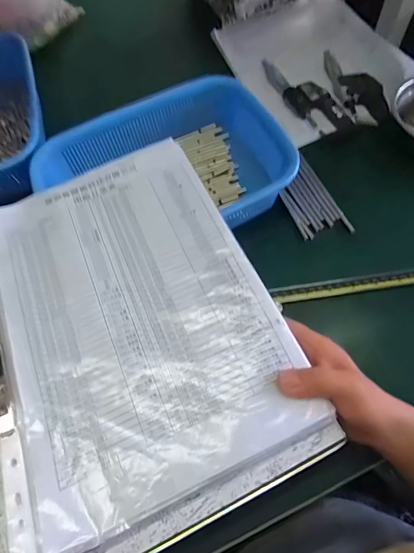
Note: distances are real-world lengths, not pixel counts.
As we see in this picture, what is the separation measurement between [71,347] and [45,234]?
11.7 cm

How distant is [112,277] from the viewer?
316 mm

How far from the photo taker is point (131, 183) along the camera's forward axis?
35.8cm

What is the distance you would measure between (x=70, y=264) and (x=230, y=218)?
184mm

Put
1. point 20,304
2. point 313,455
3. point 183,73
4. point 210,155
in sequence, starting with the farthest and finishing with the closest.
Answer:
point 183,73 > point 210,155 > point 20,304 > point 313,455

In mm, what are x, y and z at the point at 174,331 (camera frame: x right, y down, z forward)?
(-27, 45, 291)

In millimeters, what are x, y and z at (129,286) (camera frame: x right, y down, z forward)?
(-68, 9, 312)

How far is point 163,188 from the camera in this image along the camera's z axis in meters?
0.354

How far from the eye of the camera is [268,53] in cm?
59.2

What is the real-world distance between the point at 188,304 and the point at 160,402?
80 mm

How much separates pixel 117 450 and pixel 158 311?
0.106 m

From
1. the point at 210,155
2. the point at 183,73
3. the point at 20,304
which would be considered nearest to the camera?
the point at 20,304

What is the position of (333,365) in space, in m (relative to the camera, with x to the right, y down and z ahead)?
(0.100, 0.070, 0.285)

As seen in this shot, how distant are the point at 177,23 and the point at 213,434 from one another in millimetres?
754

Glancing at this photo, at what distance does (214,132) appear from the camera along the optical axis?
0.497 meters

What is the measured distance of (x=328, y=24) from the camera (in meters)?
0.553

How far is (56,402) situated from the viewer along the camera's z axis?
0.895 ft

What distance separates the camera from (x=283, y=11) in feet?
1.963

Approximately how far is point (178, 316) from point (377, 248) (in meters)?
0.418

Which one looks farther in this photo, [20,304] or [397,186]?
[397,186]

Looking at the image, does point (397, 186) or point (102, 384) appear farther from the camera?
point (397, 186)

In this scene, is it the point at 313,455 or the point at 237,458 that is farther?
the point at 313,455

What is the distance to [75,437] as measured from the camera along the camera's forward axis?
26.1 cm
